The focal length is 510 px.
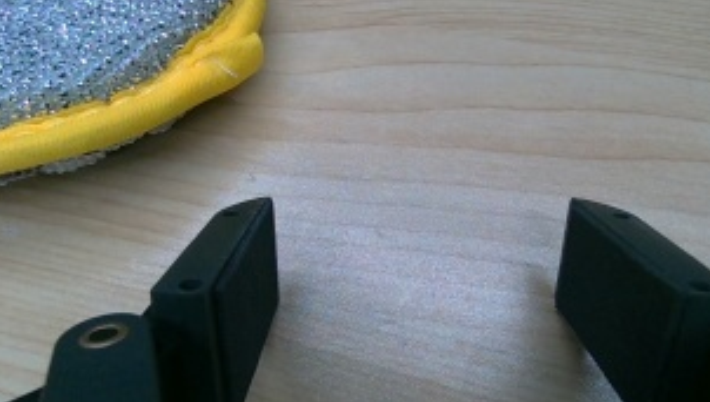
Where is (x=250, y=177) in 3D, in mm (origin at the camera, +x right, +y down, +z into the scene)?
(-25, -6, 125)

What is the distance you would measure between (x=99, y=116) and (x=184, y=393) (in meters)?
0.064

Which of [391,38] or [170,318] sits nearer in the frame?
[170,318]

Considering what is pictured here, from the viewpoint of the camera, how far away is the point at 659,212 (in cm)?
11.7

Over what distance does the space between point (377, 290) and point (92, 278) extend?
0.203 feet

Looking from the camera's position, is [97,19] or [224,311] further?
[97,19]

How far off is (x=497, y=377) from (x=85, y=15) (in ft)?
0.379

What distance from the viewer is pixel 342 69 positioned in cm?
14.2

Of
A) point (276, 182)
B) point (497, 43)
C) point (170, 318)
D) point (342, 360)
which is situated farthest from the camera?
point (497, 43)

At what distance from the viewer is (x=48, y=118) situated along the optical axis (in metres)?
0.105

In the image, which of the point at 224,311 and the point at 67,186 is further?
the point at 67,186

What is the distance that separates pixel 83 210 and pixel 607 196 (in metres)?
0.124

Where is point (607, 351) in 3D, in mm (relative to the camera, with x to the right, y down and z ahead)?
(39, 23, 77)

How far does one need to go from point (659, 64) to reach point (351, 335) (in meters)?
0.114

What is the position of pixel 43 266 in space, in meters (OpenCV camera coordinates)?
(-0.068, 0.015, 0.115)

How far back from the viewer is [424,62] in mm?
143

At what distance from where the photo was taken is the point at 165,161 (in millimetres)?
128

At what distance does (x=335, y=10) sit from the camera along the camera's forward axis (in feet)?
0.505

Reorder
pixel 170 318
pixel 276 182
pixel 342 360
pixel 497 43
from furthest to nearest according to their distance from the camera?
pixel 497 43 > pixel 276 182 > pixel 342 360 > pixel 170 318

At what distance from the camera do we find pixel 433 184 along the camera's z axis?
12.2 centimetres

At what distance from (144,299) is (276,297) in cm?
2.8

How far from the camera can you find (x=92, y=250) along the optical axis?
0.381 ft

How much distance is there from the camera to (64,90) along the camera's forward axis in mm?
105
